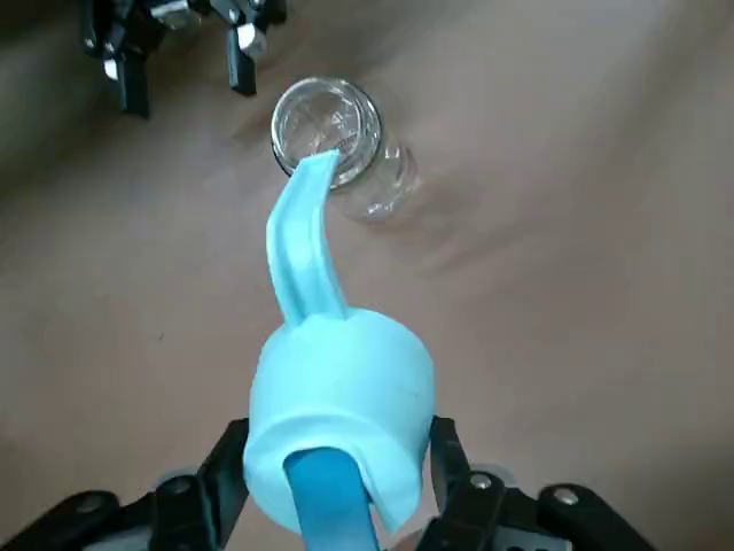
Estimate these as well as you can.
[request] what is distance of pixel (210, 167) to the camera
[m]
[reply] 0.435
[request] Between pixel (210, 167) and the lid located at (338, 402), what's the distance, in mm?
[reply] 374
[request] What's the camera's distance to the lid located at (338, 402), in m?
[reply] 0.123
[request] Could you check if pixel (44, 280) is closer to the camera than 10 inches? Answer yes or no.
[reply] No.
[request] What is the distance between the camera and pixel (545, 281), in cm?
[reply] 39.3
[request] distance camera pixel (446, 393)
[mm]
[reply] 412
